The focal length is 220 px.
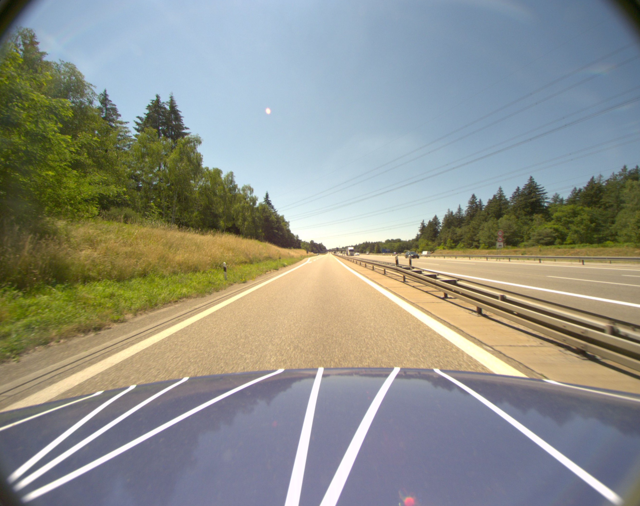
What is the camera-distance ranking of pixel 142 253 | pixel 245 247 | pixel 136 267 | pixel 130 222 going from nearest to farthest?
pixel 136 267, pixel 142 253, pixel 130 222, pixel 245 247

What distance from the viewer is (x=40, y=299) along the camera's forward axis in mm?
5086

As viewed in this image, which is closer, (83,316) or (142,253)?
(83,316)

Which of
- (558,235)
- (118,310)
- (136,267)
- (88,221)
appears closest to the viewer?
(118,310)

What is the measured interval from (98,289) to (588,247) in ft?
268

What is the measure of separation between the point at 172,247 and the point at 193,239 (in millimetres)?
2753

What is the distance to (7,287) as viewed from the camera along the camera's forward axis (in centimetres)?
483

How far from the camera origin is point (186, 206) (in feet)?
99.2

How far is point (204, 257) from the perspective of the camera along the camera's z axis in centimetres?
1329

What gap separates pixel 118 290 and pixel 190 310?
7.55 ft

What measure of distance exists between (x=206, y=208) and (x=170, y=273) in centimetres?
2931

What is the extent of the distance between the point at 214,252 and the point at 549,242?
9909cm

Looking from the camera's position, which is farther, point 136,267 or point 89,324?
point 136,267

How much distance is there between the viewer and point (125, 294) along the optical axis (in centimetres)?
676

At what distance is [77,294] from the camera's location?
5808 millimetres

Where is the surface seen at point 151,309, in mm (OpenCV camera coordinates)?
(-4768, 1502, 6310)

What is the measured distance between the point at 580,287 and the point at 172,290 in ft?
51.6

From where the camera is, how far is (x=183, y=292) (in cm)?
834

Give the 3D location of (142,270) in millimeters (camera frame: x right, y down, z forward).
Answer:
(-6504, 530, 8185)

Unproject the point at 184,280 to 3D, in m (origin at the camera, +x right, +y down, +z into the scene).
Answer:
(-5.90, 1.08, 9.71)

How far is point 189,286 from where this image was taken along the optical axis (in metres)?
8.98

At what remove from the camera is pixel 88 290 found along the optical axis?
6196mm

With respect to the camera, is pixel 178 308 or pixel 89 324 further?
pixel 178 308
